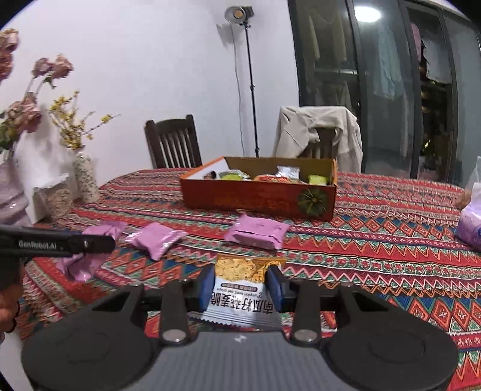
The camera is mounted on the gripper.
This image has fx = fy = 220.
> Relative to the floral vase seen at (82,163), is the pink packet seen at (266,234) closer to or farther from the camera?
Closer
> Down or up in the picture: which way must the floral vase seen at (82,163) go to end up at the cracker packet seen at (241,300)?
Down
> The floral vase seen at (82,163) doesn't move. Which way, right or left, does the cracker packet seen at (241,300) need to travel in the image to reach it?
Left
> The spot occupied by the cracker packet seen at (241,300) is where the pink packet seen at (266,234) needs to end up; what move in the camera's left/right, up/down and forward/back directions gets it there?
0.038 m to the left / 0.022 m down / 0.210 m back
